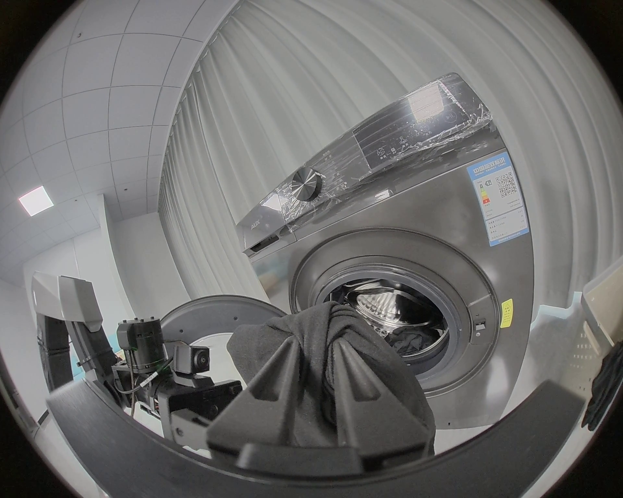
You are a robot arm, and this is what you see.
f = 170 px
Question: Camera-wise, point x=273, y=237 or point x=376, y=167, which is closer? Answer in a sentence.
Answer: Of point x=273, y=237 and point x=376, y=167, nearest the camera position is point x=376, y=167.

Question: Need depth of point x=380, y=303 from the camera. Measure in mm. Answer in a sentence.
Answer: As far as I can tell, point x=380, y=303 is 632 mm from the camera.

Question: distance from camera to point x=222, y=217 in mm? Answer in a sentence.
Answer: Along the camera's viewing axis, point x=222, y=217 is 1260 mm out.

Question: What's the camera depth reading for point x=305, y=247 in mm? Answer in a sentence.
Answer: From where the picture was taken, point x=305, y=247 is about 340 mm away.

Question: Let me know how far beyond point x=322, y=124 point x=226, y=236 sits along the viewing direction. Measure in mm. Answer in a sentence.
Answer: How much farther point x=226, y=236 is than point x=322, y=124 from the camera: 651 mm.

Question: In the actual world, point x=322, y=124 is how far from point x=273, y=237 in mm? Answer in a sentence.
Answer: In the real scene, point x=322, y=124 and point x=273, y=237 are separated by 630 mm, point to point.

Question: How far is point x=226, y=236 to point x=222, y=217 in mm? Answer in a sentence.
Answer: distance from point x=226, y=236 to point x=222, y=217 is roughly 164 mm

